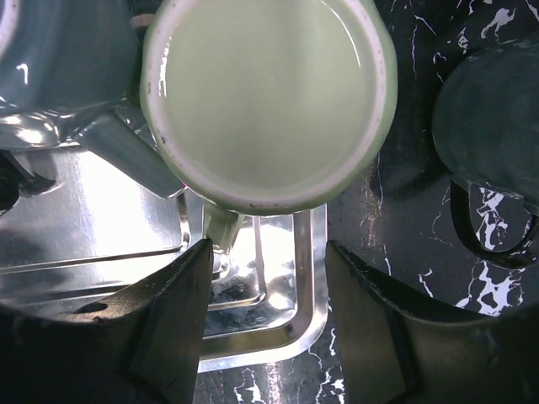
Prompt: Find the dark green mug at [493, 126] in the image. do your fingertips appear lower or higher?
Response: Lower.

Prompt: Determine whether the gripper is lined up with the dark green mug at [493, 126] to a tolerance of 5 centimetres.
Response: No.

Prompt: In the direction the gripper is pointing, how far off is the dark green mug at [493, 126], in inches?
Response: About 1.7 inches.

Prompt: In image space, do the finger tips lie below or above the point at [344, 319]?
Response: Above.

